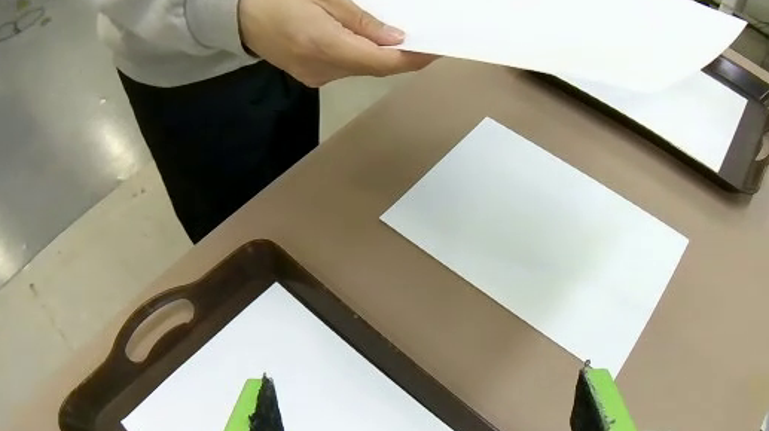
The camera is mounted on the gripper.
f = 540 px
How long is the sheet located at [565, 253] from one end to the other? 29.5 cm
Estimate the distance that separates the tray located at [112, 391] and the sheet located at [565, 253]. 48.9 cm
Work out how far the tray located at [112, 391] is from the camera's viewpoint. 44.5 cm
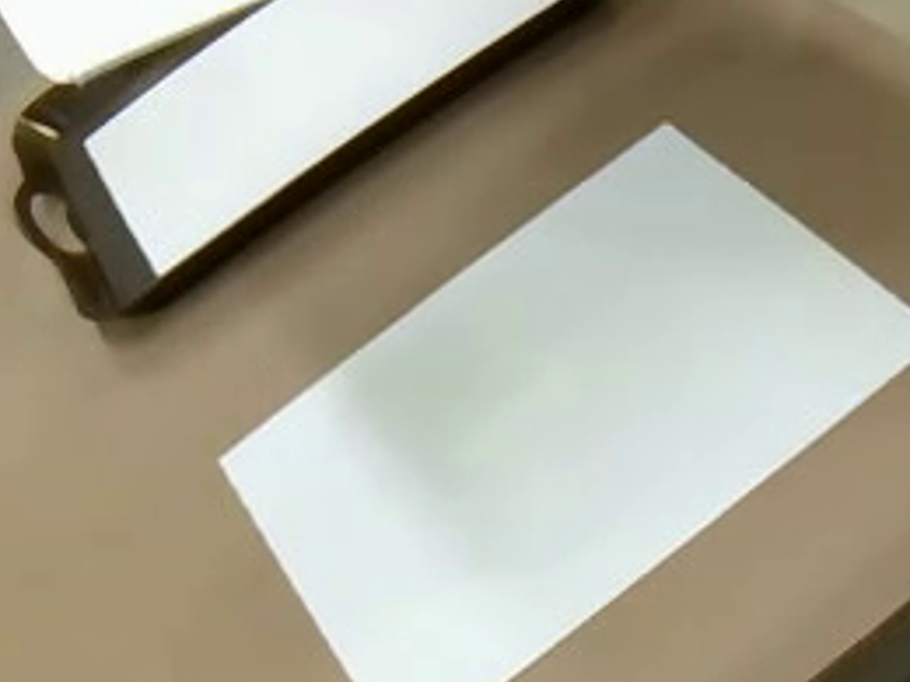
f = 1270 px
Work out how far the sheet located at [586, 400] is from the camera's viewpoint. 58.1 cm
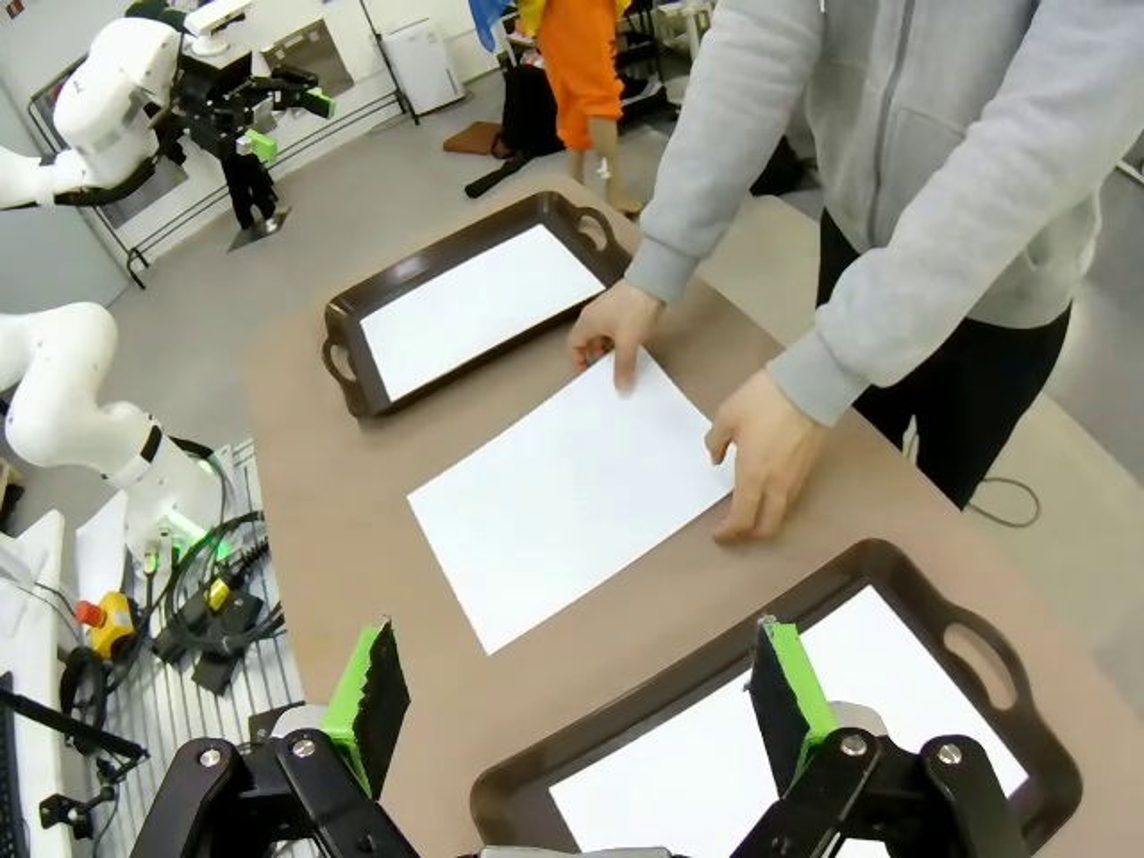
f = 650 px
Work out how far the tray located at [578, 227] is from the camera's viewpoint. 87.5 cm
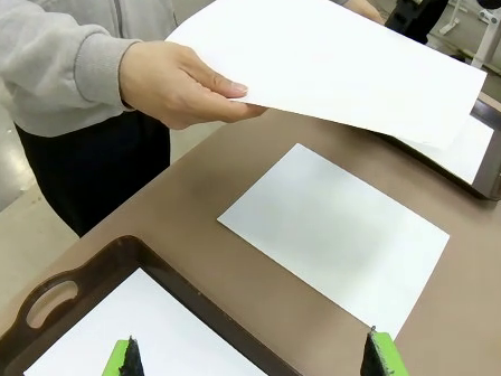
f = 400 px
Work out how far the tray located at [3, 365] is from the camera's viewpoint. 43.5 cm
